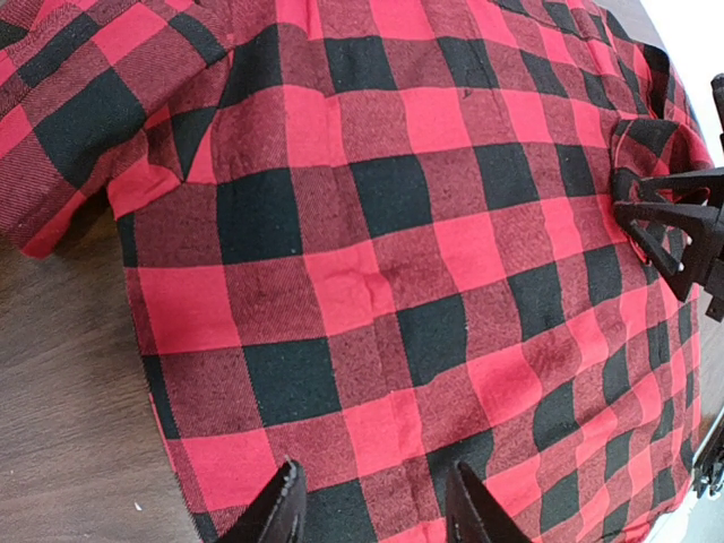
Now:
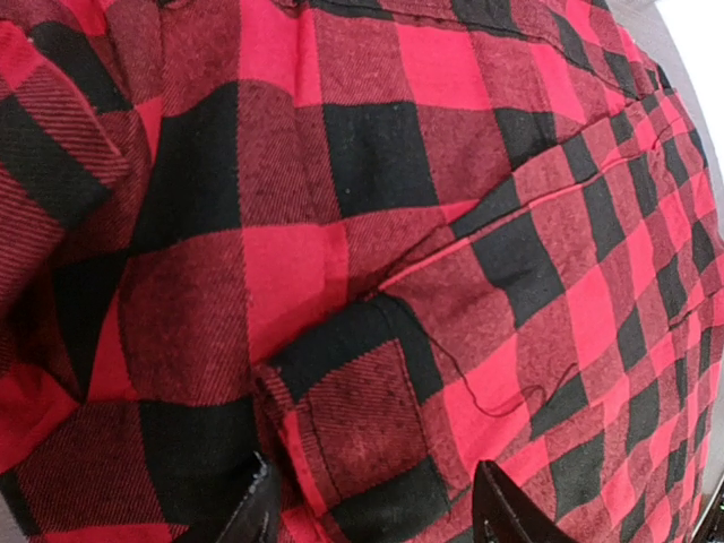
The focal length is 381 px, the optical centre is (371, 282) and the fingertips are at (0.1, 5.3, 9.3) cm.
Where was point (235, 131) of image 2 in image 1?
[277, 45]
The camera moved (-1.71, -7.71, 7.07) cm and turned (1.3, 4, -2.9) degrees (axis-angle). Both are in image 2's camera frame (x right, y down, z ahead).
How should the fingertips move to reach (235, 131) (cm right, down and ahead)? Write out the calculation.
Match in image 1: (277, 45)
Lens distortion: too large to triangulate
Estimated depth ≈ 8.7 cm
Right of the camera ≈ -3.4 cm
Down from the camera ≈ -3.8 cm
Offset = (right, down, depth) - fingertips = (-3.4, -3.8, 8.7) - (0.1, 5.3, 9.3) = (-3.5, -9.1, -0.6) cm
Between the fingers? no
